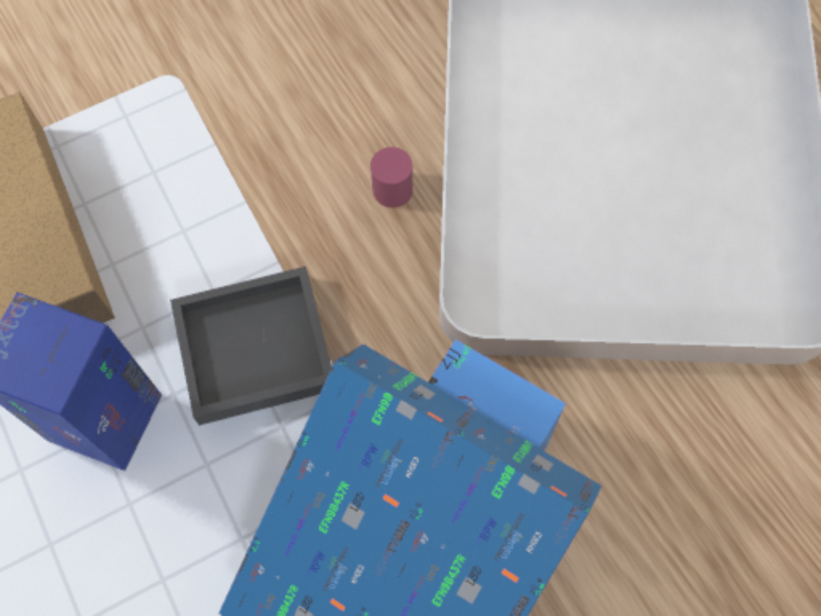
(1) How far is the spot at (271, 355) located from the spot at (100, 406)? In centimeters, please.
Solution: 10.9 cm
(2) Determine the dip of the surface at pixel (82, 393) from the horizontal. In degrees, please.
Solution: 89 deg
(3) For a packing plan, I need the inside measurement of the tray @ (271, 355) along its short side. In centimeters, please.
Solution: 6.0 cm
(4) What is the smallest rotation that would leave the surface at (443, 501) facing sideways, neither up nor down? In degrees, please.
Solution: 52 deg
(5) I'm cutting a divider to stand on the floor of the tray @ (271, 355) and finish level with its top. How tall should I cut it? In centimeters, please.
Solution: 1.1 cm
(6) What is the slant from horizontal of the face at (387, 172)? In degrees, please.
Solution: 1 deg
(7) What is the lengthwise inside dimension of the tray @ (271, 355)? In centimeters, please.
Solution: 6.8 cm
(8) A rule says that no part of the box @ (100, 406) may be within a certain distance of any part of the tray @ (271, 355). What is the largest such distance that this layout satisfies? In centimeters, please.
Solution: 1.6 cm
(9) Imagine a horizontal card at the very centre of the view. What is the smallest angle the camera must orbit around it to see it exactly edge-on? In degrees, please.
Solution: 68 deg
